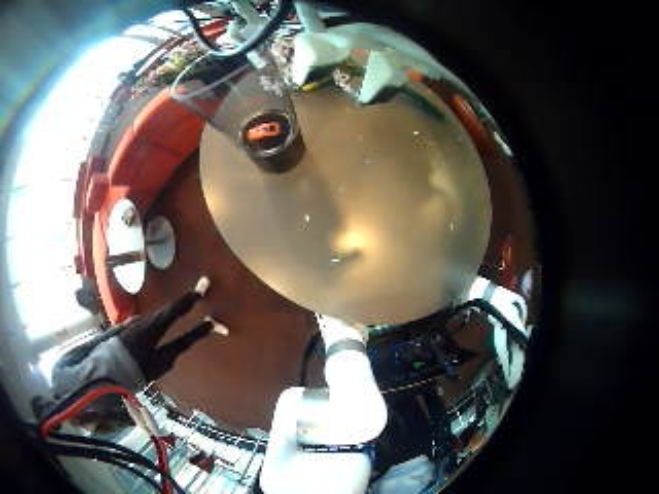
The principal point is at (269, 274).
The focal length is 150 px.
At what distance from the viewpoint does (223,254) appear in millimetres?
1307

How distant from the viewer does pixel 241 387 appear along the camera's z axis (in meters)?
1.61

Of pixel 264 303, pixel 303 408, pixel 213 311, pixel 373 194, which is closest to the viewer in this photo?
pixel 303 408

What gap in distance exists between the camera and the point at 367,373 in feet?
0.65

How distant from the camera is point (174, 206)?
137.7cm

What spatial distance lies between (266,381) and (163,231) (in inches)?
78.14

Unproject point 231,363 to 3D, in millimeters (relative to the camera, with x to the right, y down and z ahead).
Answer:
(-404, 1003, 1555)

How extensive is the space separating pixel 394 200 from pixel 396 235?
74mm

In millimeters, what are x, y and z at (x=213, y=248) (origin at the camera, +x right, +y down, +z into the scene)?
(-490, -234, 1327)

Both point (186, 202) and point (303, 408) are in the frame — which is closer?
point (303, 408)

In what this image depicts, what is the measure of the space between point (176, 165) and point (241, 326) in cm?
169.7

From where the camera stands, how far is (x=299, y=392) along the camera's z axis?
0.21 m

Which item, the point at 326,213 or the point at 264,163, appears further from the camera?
the point at 326,213

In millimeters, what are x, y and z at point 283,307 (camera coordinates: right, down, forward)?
(126, 277, 1242)

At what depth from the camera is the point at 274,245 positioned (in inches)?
13.59

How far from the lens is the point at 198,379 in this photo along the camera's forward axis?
187.7cm

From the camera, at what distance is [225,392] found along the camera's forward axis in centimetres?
174.1

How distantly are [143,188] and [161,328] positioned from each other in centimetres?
129.6

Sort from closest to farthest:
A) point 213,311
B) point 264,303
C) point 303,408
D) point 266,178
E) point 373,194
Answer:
point 303,408
point 373,194
point 266,178
point 264,303
point 213,311

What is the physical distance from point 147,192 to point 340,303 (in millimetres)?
1840

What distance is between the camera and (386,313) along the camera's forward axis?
29.6 cm

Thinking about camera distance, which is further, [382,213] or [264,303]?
[264,303]

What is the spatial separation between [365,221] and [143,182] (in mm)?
1705
